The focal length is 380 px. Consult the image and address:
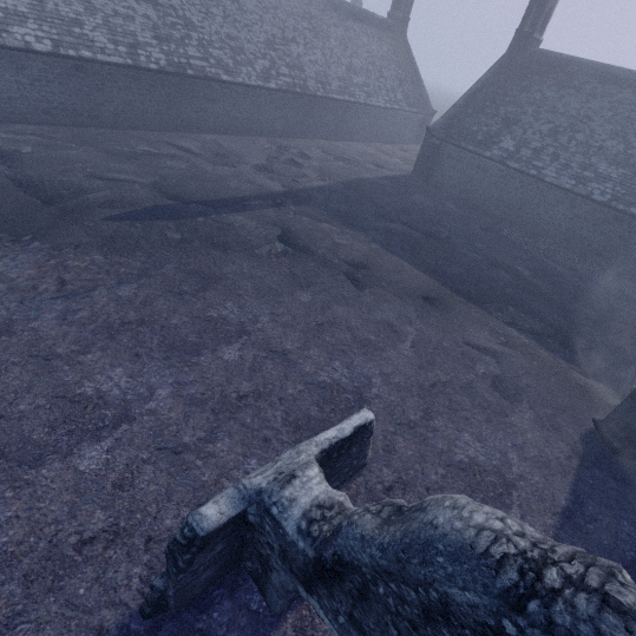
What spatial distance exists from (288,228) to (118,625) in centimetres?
1258

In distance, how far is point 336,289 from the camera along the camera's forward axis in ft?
39.3

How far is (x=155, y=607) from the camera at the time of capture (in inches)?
183

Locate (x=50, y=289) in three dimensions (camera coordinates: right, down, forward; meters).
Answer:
(-6.26, -0.67, 9.05)

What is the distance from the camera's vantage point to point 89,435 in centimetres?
643

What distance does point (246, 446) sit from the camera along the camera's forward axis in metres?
6.90

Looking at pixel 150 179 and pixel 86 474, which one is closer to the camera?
pixel 86 474

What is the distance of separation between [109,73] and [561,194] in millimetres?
24532

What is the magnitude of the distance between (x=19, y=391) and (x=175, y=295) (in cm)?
395

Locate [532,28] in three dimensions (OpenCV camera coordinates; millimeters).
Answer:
(14147, -19013, 24368)

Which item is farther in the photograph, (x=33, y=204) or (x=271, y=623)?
(x=33, y=204)

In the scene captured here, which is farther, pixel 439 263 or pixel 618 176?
pixel 618 176

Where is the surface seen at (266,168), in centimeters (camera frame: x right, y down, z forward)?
(-275, -803, 2032)

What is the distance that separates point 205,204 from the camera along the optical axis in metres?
14.8

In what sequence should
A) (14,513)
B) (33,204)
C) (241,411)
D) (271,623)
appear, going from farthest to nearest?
1. (33,204)
2. (241,411)
3. (14,513)
4. (271,623)

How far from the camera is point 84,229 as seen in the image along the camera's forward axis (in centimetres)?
1146

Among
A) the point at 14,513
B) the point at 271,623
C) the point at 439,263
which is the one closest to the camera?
the point at 271,623

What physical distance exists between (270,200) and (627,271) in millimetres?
19230

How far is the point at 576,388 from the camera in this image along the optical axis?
10622 millimetres

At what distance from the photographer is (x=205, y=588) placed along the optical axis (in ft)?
16.4

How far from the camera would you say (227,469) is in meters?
6.49

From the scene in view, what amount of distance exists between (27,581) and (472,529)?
17.8 ft

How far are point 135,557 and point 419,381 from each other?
6.72 m
